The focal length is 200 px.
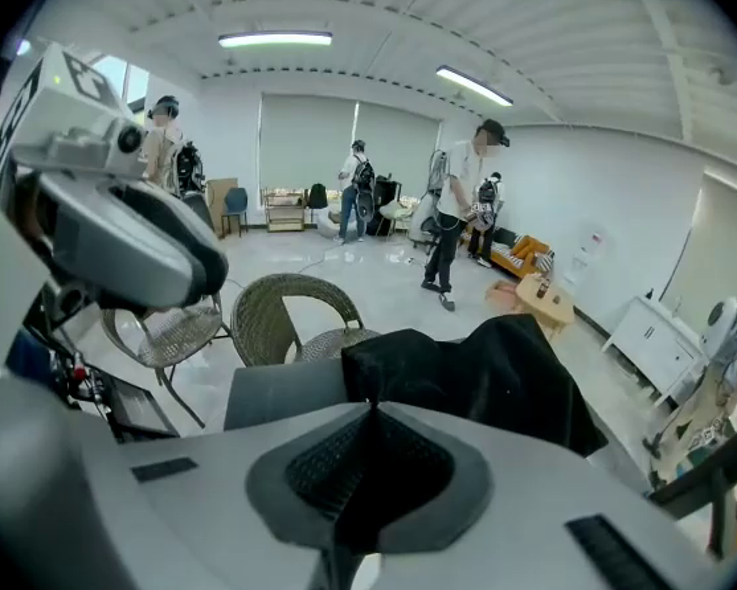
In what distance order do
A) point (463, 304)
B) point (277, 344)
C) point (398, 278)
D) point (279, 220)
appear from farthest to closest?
point (279, 220) > point (398, 278) > point (463, 304) > point (277, 344)

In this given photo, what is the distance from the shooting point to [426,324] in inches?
64.04

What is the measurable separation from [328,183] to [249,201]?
1.618 meters

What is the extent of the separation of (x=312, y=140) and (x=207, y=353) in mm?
3961

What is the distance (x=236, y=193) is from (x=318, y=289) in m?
3.689

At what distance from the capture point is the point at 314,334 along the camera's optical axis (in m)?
1.399

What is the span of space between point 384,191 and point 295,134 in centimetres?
203.6

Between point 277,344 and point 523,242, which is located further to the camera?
point 523,242

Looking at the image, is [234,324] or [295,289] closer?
[234,324]

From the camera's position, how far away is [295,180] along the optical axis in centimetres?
353.4

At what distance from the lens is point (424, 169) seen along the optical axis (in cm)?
389.4

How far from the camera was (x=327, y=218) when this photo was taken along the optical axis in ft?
11.329

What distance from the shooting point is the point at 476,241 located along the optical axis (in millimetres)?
3275

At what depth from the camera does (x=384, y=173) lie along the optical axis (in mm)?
3796

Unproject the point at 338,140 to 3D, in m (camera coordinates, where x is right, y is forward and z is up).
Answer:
(-0.607, 3.335, 3.001)

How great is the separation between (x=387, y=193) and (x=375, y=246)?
124.5 centimetres

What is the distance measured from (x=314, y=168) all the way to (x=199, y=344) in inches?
153.98

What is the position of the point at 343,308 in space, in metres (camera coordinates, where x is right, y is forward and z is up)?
(-0.108, 0.841, -0.059)

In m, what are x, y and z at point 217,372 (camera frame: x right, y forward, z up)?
(-0.907, 0.980, -0.451)

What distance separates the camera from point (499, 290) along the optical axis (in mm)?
1451

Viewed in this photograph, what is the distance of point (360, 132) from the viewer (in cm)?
331.0

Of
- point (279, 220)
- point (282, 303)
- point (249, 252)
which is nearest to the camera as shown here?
point (282, 303)

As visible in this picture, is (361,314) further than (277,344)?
Yes
